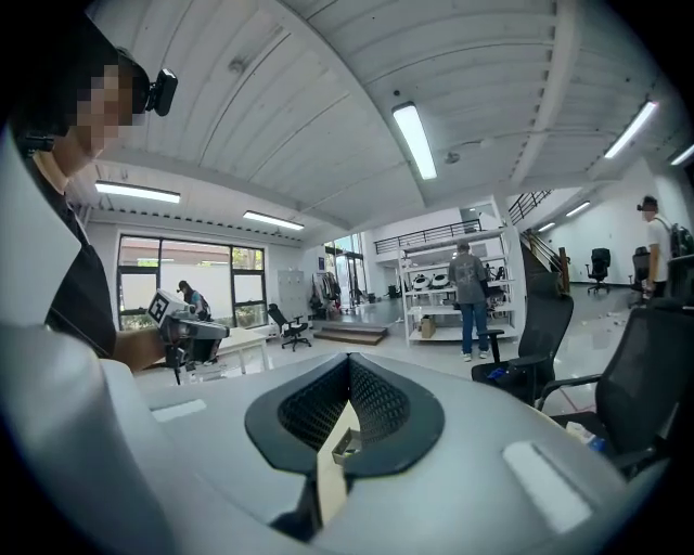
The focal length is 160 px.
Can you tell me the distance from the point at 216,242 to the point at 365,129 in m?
4.08

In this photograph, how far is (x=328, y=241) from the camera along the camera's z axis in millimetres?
4644

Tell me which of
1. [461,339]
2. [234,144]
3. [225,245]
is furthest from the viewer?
[225,245]

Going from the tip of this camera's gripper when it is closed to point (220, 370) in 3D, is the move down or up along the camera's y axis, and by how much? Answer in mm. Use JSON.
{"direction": "down", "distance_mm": 1679}

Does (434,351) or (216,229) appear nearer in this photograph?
(434,351)

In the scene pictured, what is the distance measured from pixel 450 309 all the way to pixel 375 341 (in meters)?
1.61

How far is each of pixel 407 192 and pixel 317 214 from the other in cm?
185.0

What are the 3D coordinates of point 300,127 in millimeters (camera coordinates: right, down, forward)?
(-492, -1551, 1341)

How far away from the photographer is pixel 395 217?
11.772ft

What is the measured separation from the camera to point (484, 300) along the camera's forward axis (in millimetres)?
1838

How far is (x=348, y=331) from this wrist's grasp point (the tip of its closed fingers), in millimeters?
4183

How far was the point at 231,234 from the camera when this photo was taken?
3.48 meters

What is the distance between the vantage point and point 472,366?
1720mm

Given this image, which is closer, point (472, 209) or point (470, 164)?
point (470, 164)

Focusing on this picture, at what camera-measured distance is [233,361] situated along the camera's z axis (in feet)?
8.72

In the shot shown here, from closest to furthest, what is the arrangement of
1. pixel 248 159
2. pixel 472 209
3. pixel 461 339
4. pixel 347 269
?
pixel 248 159
pixel 461 339
pixel 347 269
pixel 472 209

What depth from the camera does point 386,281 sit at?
611.0cm

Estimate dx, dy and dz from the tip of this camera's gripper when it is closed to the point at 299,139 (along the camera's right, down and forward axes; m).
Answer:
(-0.535, -1.586, 1.395)

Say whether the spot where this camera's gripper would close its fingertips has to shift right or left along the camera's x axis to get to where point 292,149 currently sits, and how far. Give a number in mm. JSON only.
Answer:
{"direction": "left", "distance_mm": 657}

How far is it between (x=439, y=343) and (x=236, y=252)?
17.025 ft

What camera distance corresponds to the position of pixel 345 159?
6.345 feet

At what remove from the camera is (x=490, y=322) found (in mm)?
2359

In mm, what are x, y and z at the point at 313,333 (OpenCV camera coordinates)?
(-925, 1613, 4282)

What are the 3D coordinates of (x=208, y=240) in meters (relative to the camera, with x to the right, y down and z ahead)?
(-3.346, -0.830, 3.201)

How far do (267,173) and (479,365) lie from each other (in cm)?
328.7

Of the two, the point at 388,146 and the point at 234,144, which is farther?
the point at 388,146

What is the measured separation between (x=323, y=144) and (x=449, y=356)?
3.45 meters
